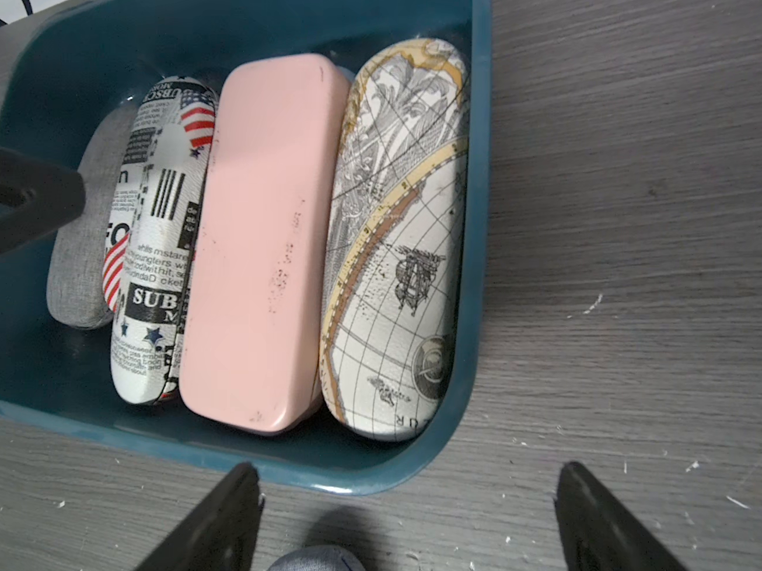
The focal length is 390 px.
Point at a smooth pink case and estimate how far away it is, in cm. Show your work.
Pixel: (254, 313)
Edge pixels: (246, 428), (279, 58)
Size in pixels = sqrt((279 - 246)^2 + (428 - 58)^2) = 371 px
True size ≈ 15.9 cm
Depth = focal length * true size / size in pixels = 390 * 15.9 / 371 = 16.7 cm
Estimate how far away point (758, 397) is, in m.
0.16
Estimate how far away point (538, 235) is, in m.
0.21
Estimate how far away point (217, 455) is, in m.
0.16
